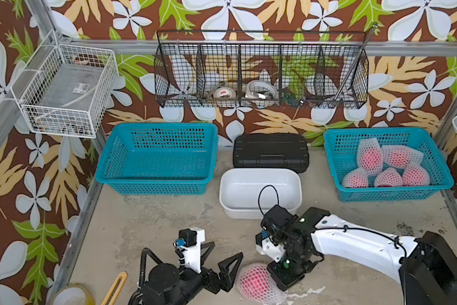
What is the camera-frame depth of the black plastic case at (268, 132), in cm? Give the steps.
True span ≈ 23.3 cm
Edges: (235, 132), (301, 132)
Span in the image = 301 - 235 = 66 px
Focal length ≈ 340 px
Distance = focal length * true span / span in the image = 340 * 23.3 / 66 = 120.0 cm
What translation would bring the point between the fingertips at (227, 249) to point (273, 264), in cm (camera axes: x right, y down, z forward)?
10.8, 3.1, -2.0
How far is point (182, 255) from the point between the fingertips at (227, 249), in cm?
13.6
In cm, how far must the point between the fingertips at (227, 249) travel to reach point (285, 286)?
15.9
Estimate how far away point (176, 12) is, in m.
0.891
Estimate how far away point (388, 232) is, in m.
1.025
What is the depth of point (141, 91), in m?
1.084
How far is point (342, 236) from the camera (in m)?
0.594
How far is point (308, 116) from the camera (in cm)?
116.3
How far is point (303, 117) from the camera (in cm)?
116.6
